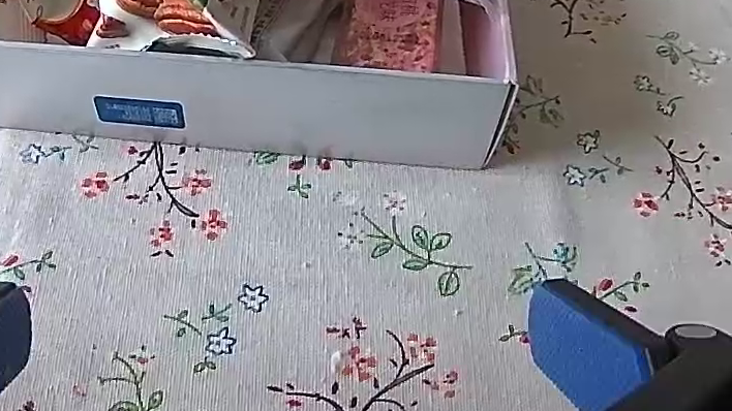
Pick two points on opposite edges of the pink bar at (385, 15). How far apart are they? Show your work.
Actual size ≈ 3.4 cm
Edge pixels: (351, 10), (441, 24)
Apparent size = √((441 − 351)² + (24 − 10)²) = 91 px
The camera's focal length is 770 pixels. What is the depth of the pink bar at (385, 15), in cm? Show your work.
Depth = focal length × actual size ÷ apparent size = 770 × 3.4 ÷ 91 = 28.8 cm
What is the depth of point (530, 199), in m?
0.265
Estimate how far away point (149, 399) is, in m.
0.216
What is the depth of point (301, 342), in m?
0.230
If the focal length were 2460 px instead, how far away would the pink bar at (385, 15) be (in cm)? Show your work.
Depth = focal length × actual size ÷ apparent size = 2460 × 3.4 ÷ 91 = 91.9 cm
